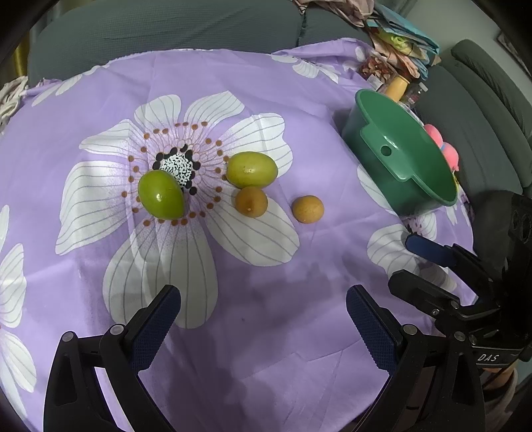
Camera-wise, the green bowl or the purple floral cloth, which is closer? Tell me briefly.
That's the purple floral cloth.
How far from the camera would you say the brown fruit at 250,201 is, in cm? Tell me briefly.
The brown fruit at 250,201 sits about 16.1 cm away.
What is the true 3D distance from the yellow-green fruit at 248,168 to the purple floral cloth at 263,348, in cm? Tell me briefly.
Close to 14.1 cm.
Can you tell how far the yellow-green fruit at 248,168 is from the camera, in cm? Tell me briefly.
16.5 cm or so.
